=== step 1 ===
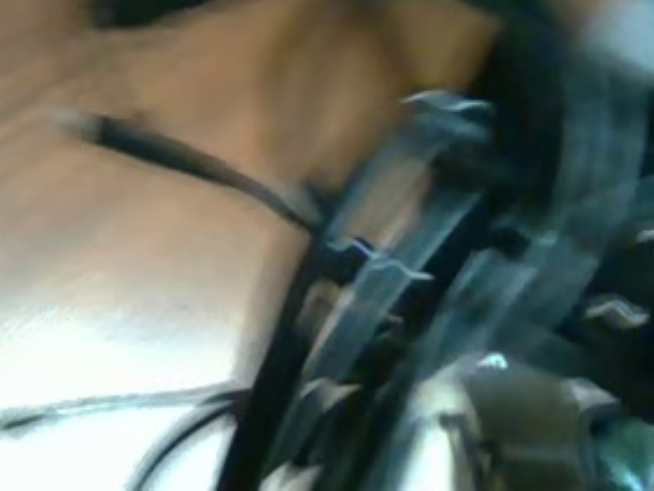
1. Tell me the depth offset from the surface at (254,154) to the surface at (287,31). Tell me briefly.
It's 8.2 cm farther away.
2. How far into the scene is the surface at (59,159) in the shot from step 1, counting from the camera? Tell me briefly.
It's 37.2 cm away.
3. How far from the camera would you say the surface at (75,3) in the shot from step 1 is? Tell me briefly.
The depth is 40.7 cm.
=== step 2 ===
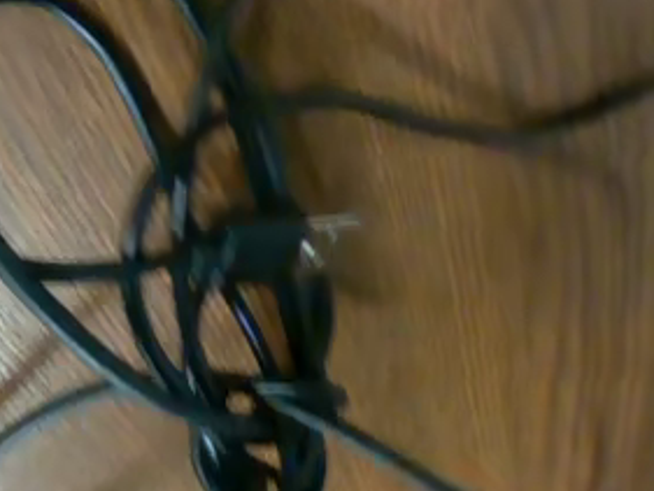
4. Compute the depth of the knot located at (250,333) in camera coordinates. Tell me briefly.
I'd estimate 17.4 cm.
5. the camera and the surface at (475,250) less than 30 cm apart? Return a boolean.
True
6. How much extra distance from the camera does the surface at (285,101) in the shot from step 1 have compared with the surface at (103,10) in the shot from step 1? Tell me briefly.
That's about 16.4 cm.
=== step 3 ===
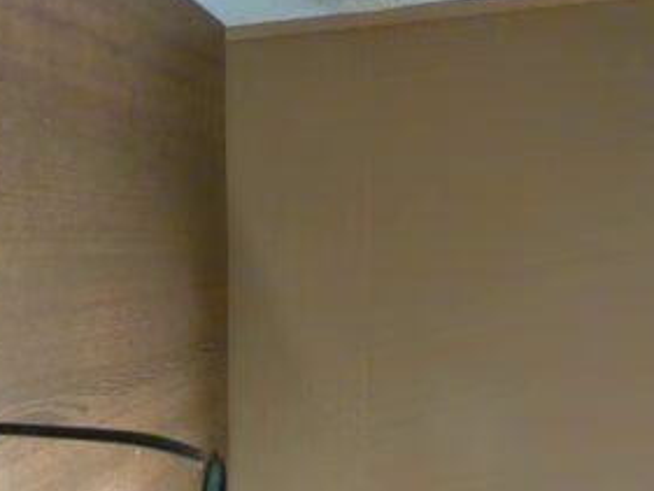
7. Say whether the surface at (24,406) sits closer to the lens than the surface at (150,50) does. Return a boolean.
True
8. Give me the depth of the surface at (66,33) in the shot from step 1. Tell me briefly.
It's 39.6 cm away.
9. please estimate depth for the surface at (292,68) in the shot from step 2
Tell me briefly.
It's roughly 14.3 cm from the lens.
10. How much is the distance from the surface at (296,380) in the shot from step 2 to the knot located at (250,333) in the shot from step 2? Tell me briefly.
Best guess: 1.8 cm.
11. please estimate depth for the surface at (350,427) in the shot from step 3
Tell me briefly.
The depth is 96.0 cm.
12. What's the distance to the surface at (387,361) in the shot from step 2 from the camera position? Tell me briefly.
About 20.9 cm.
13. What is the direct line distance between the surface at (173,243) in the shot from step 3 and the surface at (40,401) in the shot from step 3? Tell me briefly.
They're about 29.0 cm apart.
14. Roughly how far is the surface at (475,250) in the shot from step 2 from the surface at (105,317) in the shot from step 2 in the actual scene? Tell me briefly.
Estimated: 9.3 cm.
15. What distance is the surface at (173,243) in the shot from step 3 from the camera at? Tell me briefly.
Roughly 80.8 cm from the viewpoint.
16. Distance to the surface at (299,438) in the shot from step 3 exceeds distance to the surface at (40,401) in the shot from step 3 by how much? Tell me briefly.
Approximately 42.3 cm.
